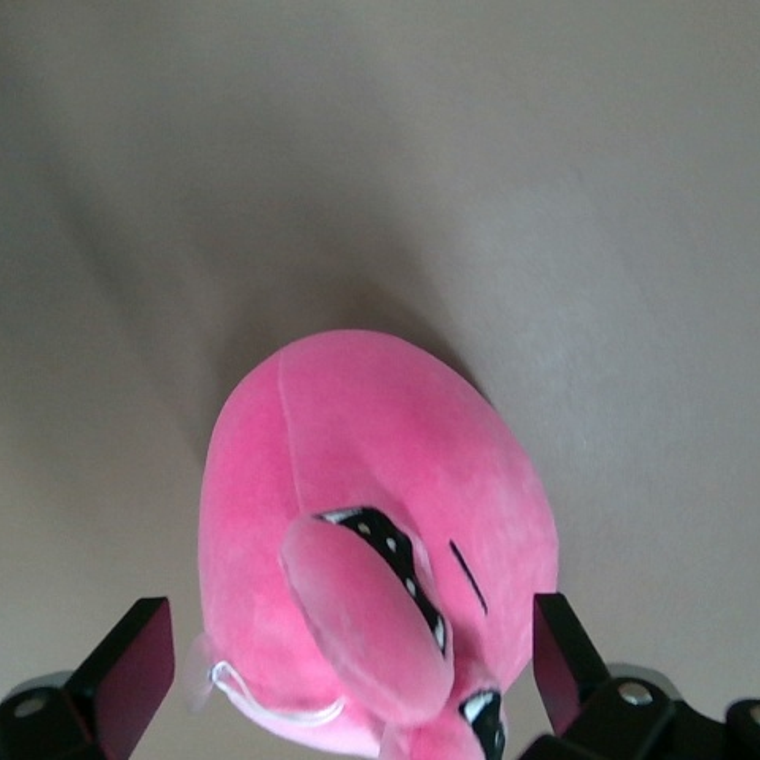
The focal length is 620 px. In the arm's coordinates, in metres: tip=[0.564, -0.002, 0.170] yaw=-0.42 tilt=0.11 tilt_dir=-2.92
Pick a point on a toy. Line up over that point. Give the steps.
Toy: at (374, 539)
Where the gripper would land: (353, 605)
Offset right in the image ~ 0.005 m
Offset up in the image ~ 0.014 m
Image right, in the arm's axes = (cos(yaw), sin(yaw)) = (cos(-0.42), sin(-0.42)) = (0.913, -0.408)
Image up, in the arm's axes = (-sin(yaw), cos(yaw)) = (0.408, 0.913)
Move = offset right * image right + offset up * image up = 0.005 * (0.913, -0.408) + 0.014 * (0.408, 0.913) = (0.010, 0.011) m
Target = tip + move = (0.564, -0.002) + (0.010, 0.011) = (0.574, 0.009) m
Length of the move = sqrt(0.010**2 + 0.011**2) = 0.015 m
Lined up before moving (within 0.02 m)? 0.015 < 0.02, so yes
